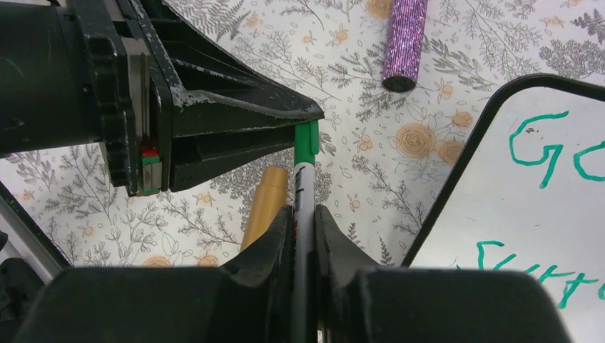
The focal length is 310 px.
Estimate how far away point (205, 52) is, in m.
0.157
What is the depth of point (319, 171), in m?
0.326
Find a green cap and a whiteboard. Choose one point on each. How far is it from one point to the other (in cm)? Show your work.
Green cap: at (305, 130), depth ≈ 16.7 cm
Whiteboard: at (519, 221), depth ≈ 18.1 cm
Difference across the image ≈ 13.7 cm
Depth difference = 18.1 - 16.7 = 1.4 cm
Total distance = √(difference across the image² + depth difference²) = √(13.7² + 1.4²) = 13.8 cm
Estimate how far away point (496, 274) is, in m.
0.033
